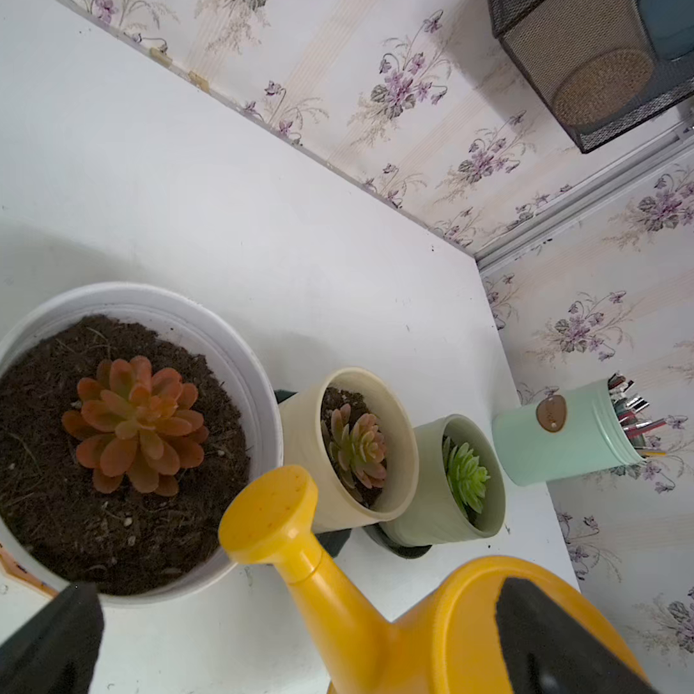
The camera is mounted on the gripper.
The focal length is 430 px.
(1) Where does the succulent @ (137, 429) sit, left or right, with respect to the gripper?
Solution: left
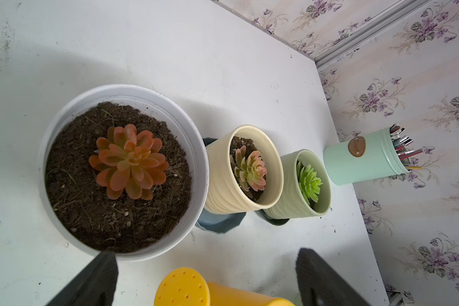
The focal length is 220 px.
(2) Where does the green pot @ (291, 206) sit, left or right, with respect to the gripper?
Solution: right
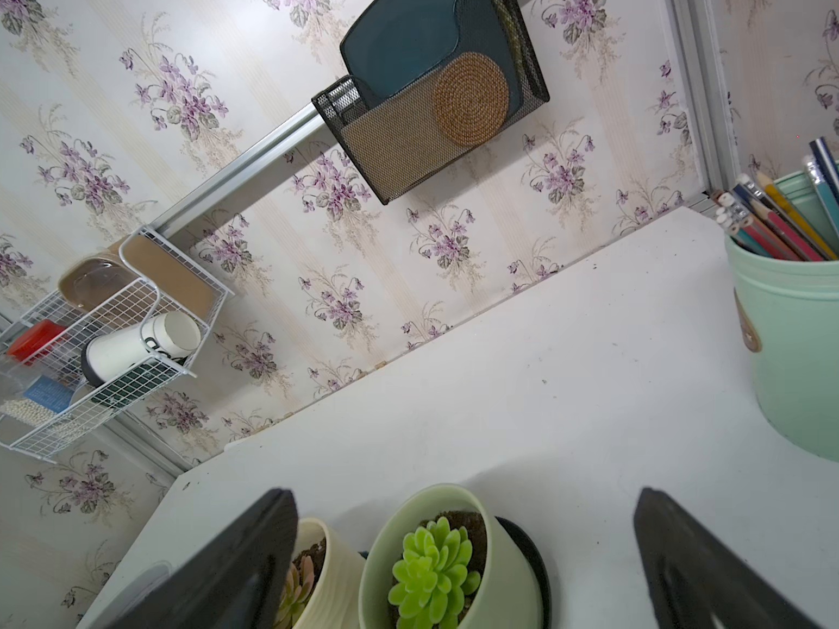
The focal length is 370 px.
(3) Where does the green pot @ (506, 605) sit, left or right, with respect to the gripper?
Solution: right
